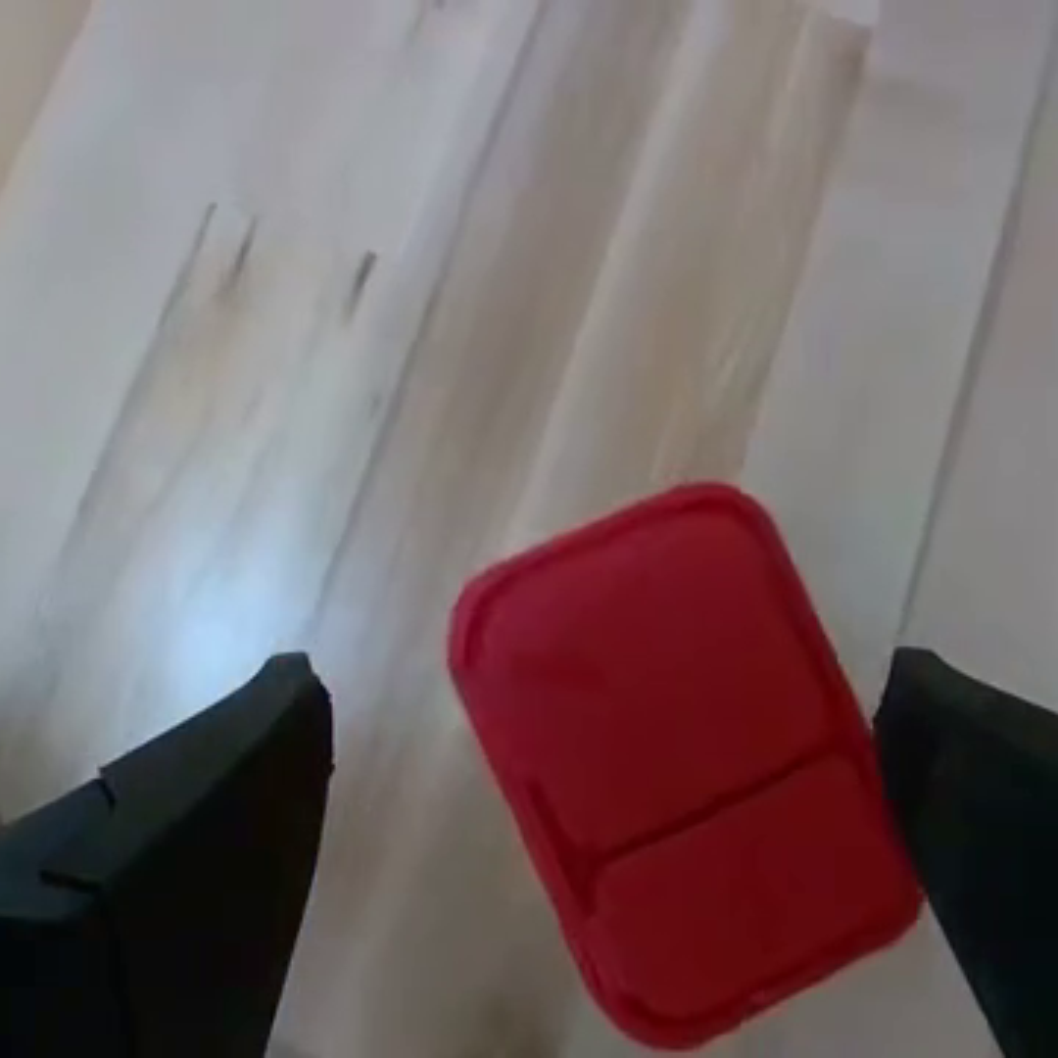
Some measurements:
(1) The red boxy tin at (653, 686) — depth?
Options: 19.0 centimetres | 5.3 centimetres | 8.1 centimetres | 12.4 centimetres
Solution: 12.4 centimetres
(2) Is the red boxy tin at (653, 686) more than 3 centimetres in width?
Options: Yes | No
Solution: Yes
